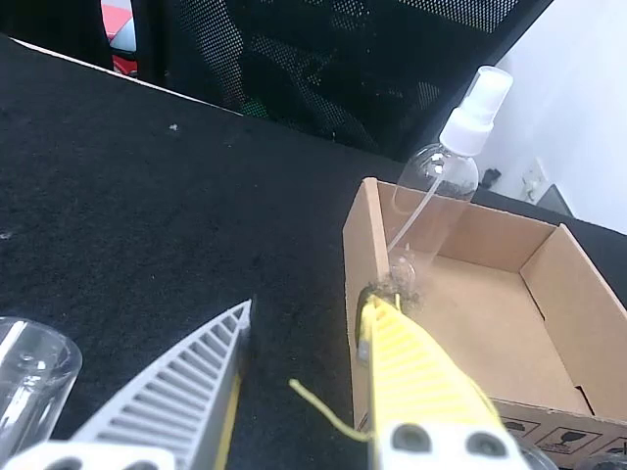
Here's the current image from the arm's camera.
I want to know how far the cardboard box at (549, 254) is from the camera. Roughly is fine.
I'd say 0.33 m.
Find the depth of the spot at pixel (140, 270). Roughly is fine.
0.27 m from the camera.
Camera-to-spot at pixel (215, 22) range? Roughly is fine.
The camera is 0.57 m from the spot at pixel (215, 22).
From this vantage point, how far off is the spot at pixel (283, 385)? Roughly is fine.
It's 0.24 m away.
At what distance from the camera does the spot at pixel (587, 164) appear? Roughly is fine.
Estimated at 1.21 m.
